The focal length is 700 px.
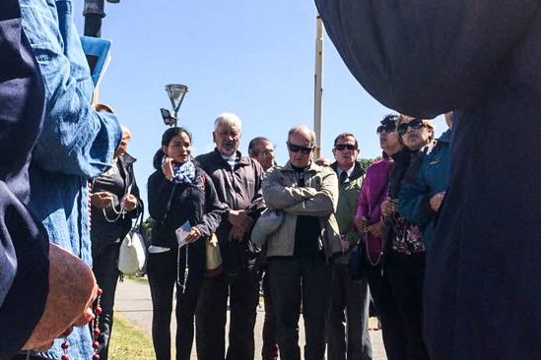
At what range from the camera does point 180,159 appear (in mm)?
6425

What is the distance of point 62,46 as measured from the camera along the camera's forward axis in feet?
5.19

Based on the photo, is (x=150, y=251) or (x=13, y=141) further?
(x=150, y=251)

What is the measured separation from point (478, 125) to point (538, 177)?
0.14 meters

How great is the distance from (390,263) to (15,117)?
4808 millimetres

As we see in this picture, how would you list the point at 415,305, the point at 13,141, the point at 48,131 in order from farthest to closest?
the point at 415,305
the point at 48,131
the point at 13,141

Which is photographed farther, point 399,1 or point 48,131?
point 48,131

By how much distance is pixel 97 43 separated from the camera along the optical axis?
6.93ft

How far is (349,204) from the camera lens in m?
6.94

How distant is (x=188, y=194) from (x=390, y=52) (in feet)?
17.3

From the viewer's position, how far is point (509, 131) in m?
1.01

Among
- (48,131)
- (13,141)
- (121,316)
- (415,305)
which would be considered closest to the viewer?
(13,141)

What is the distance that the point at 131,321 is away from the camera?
11992 mm

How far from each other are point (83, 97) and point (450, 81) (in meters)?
0.93

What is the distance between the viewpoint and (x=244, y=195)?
6.88 m

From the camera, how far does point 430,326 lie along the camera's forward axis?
1.12 meters

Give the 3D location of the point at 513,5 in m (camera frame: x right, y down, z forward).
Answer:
(0.33, -0.24, 0.95)

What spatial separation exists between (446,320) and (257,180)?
608 centimetres

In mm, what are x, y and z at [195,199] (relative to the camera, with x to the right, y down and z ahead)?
(-661, 167, 6194)

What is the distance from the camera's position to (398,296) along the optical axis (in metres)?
5.44

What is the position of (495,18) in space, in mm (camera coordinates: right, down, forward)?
(307, -221, 951)

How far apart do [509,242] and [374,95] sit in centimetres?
29

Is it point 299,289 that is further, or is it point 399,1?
point 299,289
